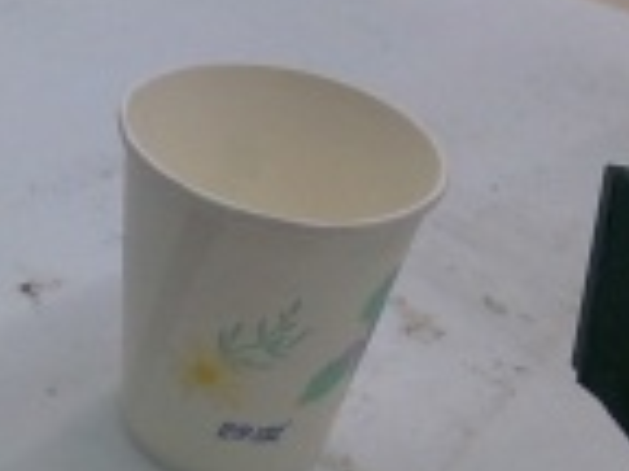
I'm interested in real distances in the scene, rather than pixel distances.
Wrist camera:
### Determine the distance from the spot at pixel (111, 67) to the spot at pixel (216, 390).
Around 0.244 metres

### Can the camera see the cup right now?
Yes

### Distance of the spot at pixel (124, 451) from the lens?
Around 0.226 metres

